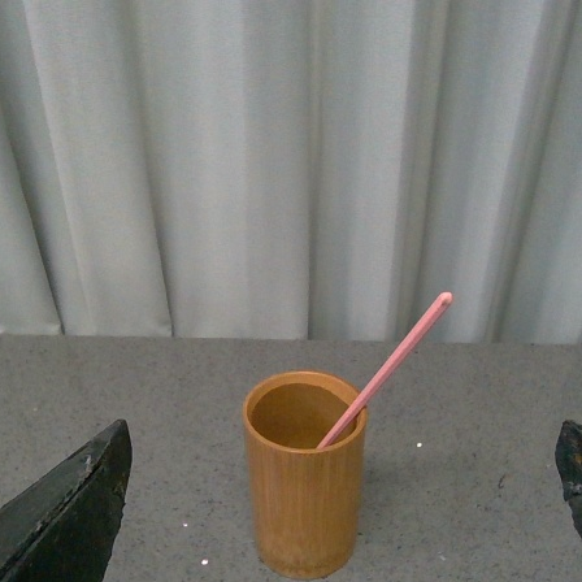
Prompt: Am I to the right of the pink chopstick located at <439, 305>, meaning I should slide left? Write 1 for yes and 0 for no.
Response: 0

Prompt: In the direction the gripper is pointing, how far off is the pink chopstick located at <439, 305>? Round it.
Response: Approximately 19 cm.

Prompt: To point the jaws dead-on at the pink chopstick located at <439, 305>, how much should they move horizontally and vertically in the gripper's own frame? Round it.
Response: 8 cm to the right and 7 cm down.

